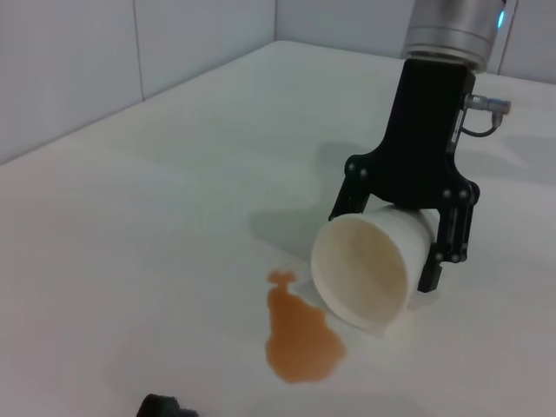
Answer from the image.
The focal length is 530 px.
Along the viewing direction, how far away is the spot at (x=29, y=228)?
around 42 cm
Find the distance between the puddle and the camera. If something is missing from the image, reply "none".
around 33 cm
